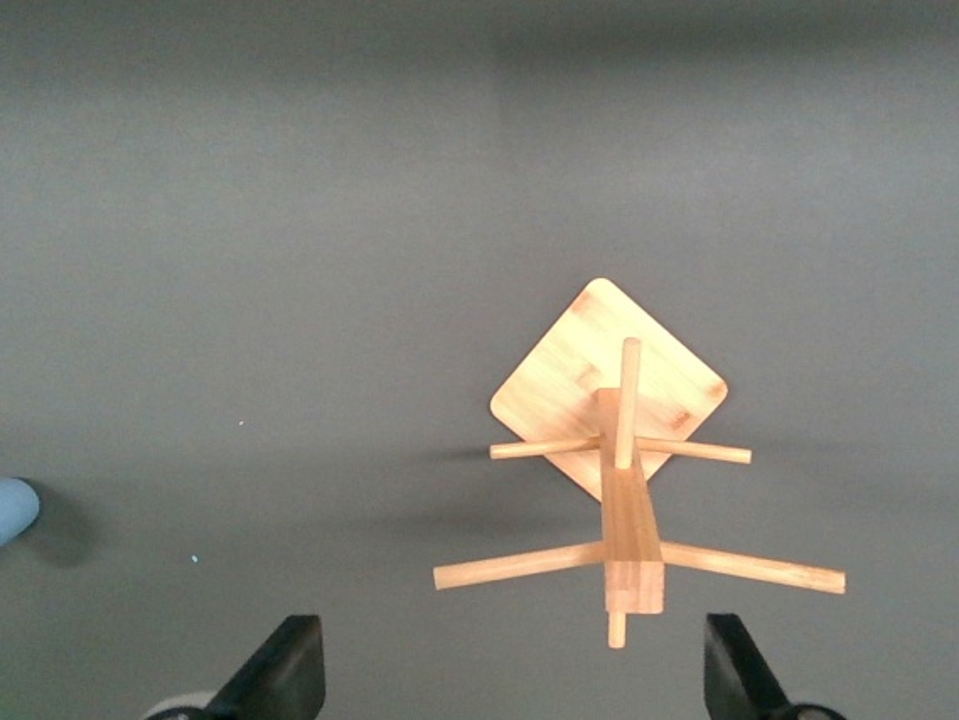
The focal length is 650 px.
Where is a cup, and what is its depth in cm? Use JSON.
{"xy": [16, 506], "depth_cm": 63.5}
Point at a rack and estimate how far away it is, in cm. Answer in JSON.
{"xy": [627, 488], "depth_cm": 35.8}
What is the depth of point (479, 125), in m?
0.560
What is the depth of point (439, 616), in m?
0.673
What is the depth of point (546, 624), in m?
0.668
